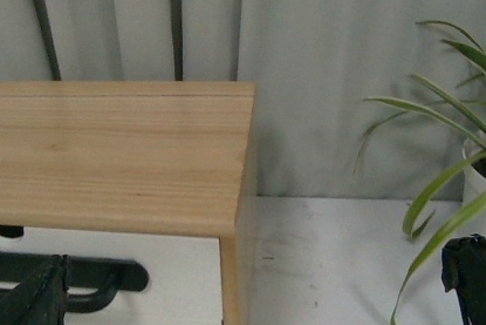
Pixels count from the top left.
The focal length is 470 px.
Fingers up or down in cam image for the drawer at column 178, row 270: Down.
sideways offset of the drawer at column 178, row 270 from fingertips: Left by 25 millimeters.
the drawer at column 178, row 270 along-axis offset from the gripper tips: 169 millimeters.
